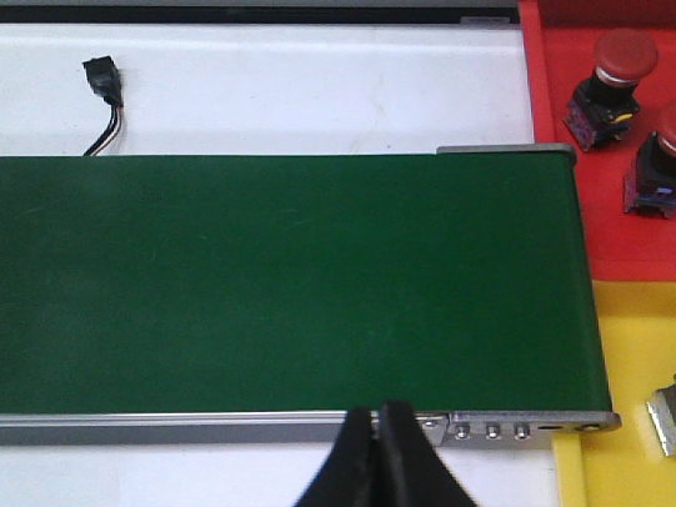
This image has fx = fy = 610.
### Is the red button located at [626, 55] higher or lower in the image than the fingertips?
higher

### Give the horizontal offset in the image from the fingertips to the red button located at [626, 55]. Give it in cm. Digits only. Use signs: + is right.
14.6

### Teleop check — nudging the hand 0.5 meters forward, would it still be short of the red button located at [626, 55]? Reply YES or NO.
NO

